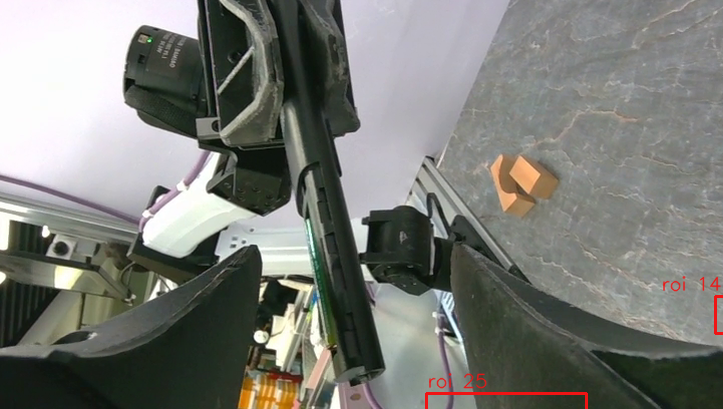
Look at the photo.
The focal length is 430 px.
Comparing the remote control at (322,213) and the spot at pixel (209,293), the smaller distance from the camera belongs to the spot at pixel (209,293).
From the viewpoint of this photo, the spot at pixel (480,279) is 11.0 centimetres away.
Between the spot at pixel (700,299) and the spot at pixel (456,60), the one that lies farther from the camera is the spot at pixel (456,60).
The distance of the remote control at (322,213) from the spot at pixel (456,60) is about 66.5 centimetres.
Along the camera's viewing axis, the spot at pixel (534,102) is 52.2 centimetres out.
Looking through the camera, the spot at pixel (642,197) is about 35.0 centimetres away.
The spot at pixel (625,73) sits 40.0 centimetres from the camera.
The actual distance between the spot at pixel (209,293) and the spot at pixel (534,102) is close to 50.9 centimetres.
